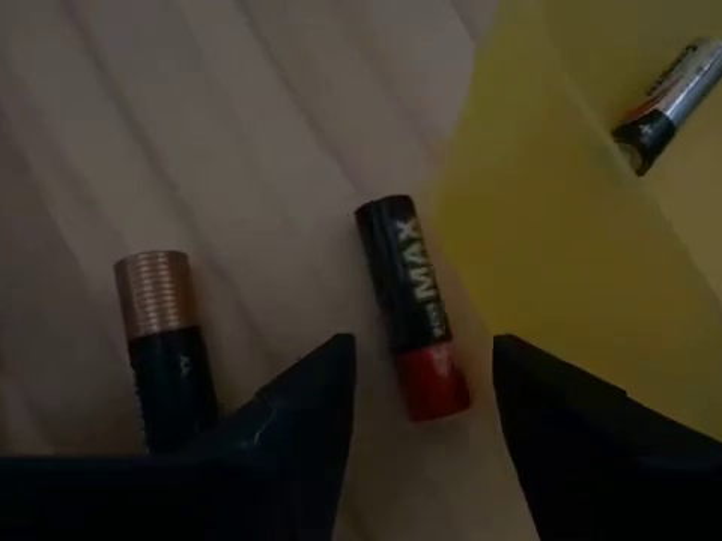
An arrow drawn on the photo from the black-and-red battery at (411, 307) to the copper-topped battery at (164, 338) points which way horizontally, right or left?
left
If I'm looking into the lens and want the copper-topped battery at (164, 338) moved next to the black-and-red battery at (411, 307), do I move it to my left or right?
left
